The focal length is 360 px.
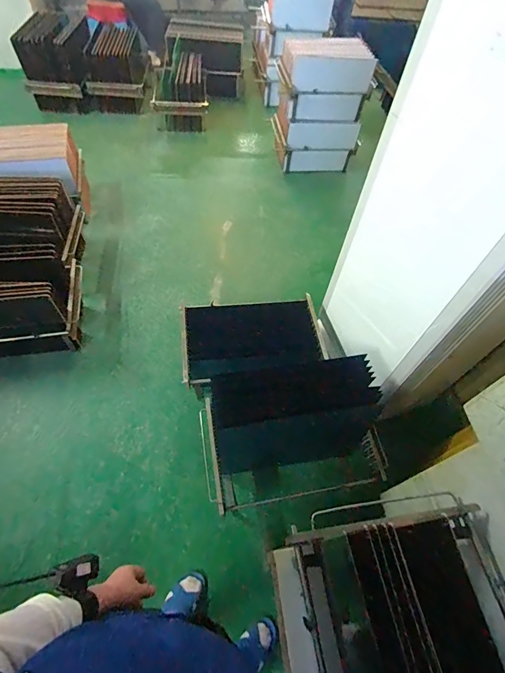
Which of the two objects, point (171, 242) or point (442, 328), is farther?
point (171, 242)

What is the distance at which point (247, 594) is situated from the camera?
1.24m

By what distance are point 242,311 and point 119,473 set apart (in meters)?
0.88

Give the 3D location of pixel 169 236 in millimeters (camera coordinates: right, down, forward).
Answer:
(-525, -636, 2320)

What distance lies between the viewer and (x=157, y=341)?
72.86 inches

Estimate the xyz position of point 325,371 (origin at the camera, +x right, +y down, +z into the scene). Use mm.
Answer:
(302, 143, 1503)

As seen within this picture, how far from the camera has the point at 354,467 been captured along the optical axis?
4.659ft

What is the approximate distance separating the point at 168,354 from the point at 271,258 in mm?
890

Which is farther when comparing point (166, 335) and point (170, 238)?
point (170, 238)

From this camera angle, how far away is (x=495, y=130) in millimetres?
774

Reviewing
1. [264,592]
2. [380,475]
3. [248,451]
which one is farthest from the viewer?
[248,451]

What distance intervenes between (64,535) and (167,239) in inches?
65.41

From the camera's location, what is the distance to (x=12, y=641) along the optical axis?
0.38 metres

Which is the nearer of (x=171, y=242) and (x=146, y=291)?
(x=146, y=291)

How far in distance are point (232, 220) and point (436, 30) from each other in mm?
1742

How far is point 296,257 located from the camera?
2.22m

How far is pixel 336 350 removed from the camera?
74.06 inches

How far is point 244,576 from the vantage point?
4.199 ft

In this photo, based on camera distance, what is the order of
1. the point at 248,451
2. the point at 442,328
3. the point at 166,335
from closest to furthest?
the point at 442,328 < the point at 248,451 < the point at 166,335

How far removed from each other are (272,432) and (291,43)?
230.1 centimetres

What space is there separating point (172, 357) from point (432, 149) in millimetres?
1349

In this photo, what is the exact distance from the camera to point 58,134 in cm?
207.3

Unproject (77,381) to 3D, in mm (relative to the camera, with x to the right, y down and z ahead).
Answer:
(-811, 209, 1693)
